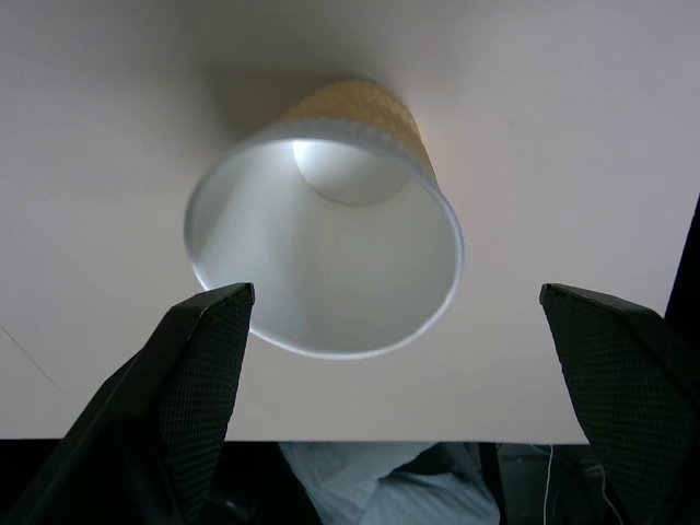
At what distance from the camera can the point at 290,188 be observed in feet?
0.640

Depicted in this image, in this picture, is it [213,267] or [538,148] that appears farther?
[538,148]

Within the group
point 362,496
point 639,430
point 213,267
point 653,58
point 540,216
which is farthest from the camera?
point 362,496

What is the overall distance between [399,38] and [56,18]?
14.8cm

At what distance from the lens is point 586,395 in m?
0.085

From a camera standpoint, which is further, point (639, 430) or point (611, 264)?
point (611, 264)

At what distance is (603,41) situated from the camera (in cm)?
17.1

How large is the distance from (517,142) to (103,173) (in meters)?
0.211

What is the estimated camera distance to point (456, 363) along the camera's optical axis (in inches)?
11.49

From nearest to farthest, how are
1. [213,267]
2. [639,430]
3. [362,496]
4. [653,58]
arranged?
[639,430] < [213,267] < [653,58] < [362,496]

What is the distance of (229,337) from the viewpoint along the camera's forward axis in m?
0.086

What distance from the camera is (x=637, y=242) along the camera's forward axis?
0.224 metres

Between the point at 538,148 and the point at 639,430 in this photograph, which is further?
the point at 538,148

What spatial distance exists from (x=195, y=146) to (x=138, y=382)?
17.8 centimetres

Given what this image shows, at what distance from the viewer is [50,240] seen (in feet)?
0.833

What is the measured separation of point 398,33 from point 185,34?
91 millimetres

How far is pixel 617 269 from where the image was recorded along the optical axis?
0.774 feet

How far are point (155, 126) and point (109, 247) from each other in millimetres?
86

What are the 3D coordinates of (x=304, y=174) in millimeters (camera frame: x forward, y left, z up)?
(208, 22, 43)

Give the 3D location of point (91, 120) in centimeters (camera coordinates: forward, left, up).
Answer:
(21.2, 12.8, 7.1)

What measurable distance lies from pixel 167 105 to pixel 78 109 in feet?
0.152

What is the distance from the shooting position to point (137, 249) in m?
0.254

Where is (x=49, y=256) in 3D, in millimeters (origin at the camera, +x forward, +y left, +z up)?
(262, 184, 5)
